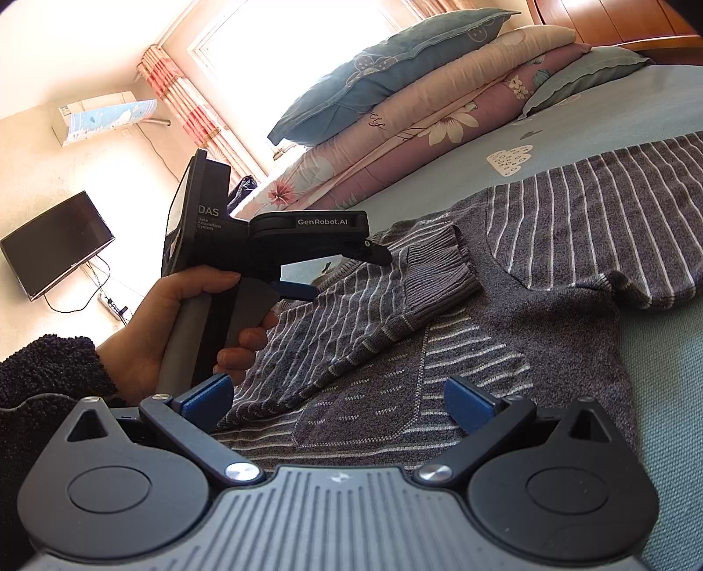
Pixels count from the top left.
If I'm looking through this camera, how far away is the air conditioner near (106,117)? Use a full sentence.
The camera sees the air conditioner near (106,117) at a depth of 168.3 cm.
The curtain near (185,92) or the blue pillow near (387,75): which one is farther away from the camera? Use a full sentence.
Of the curtain near (185,92) and the blue pillow near (387,75), the one farther from the camera is the curtain.
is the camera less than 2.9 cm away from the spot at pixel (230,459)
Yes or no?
no
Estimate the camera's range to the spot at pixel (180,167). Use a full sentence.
Along the camera's viewing axis, the spot at pixel (180,167) is 246.9 cm out.
